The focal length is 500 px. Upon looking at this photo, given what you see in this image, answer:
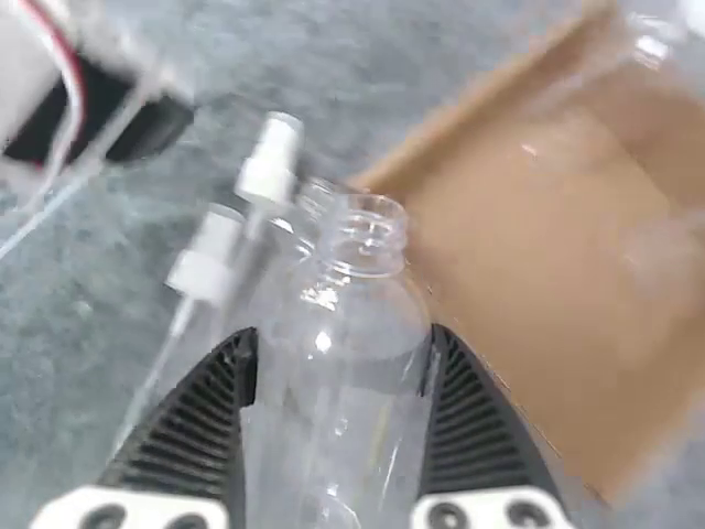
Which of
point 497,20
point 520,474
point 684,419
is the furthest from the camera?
point 497,20

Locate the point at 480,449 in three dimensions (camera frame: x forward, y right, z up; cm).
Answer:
(8.9, 2.1, -3.3)

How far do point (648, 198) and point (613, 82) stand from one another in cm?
8.2

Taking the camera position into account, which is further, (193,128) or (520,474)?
(193,128)

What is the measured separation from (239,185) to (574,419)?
0.190m

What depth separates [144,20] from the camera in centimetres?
24.9

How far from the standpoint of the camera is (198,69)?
24.8 centimetres

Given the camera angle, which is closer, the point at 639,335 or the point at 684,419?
the point at 684,419

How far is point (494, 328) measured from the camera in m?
0.241

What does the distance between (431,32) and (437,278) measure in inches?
5.35

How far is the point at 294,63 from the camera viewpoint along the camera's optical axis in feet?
0.840

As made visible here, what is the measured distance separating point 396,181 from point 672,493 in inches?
7.79

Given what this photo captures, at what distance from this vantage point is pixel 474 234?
0.249m

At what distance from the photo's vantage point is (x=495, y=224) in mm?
251

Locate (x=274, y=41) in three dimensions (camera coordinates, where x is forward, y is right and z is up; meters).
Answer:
(0.257, -0.045, 0.116)

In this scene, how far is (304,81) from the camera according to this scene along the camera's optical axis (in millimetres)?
255

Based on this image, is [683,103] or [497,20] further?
[497,20]

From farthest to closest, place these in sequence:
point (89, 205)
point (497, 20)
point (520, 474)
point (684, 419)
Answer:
point (497, 20)
point (89, 205)
point (684, 419)
point (520, 474)

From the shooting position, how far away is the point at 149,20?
0.250m

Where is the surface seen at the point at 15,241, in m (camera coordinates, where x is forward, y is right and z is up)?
(0.221, -0.154, 0.011)

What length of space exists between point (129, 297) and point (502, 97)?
0.673 ft

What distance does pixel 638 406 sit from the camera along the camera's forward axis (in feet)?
0.706

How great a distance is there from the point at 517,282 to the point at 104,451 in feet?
0.661
